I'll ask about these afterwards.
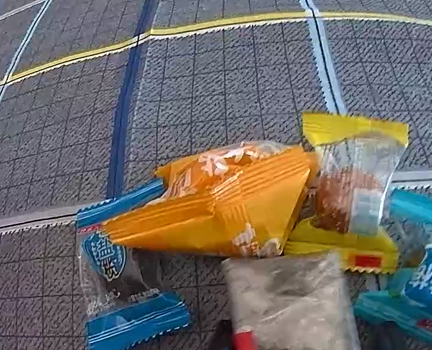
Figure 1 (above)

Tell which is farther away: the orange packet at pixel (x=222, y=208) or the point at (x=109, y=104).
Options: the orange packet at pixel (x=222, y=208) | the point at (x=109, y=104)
the point at (x=109, y=104)
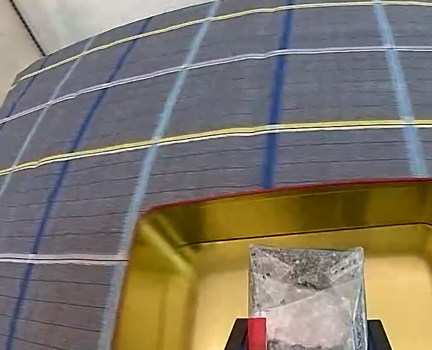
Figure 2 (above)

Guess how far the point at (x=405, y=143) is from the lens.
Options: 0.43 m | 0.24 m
0.24 m
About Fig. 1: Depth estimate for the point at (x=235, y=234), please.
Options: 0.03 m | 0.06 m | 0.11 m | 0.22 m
0.11 m
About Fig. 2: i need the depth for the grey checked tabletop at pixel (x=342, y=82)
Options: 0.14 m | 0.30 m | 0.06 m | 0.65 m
0.30 m
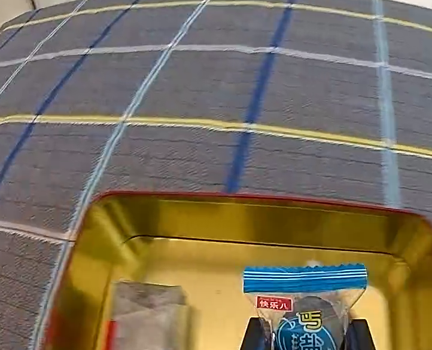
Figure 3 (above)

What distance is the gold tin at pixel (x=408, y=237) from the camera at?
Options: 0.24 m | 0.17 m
0.17 m
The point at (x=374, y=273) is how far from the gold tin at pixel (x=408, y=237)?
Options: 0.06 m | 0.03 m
0.03 m
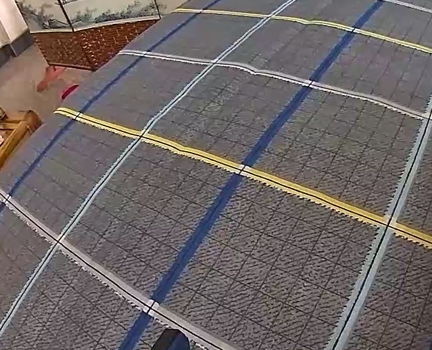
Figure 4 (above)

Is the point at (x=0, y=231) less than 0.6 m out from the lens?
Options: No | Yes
Yes
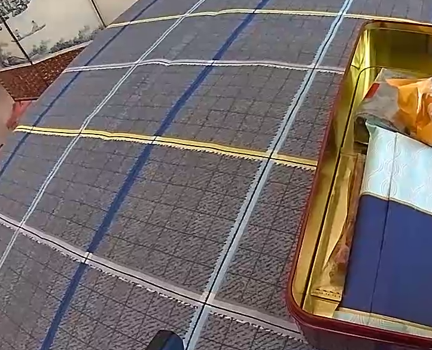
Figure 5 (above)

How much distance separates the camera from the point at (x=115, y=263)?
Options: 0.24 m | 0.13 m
0.24 m
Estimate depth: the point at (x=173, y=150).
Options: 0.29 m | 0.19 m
0.29 m
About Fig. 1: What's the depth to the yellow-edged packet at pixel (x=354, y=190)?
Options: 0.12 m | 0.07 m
0.12 m
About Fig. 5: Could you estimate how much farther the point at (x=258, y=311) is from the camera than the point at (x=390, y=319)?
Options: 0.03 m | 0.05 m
0.05 m
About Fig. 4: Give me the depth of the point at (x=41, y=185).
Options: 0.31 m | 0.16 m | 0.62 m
0.31 m
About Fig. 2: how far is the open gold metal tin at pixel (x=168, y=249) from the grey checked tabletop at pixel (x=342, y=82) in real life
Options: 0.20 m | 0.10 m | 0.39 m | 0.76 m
0.20 m
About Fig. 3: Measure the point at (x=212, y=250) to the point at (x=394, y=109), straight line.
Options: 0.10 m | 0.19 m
0.19 m
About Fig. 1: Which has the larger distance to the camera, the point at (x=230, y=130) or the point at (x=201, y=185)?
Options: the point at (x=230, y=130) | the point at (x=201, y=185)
the point at (x=230, y=130)
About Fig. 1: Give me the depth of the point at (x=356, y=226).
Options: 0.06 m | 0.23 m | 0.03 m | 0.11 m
0.11 m
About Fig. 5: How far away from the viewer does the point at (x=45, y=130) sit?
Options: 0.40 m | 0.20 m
0.40 m
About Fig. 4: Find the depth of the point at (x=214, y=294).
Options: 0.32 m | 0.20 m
0.20 m
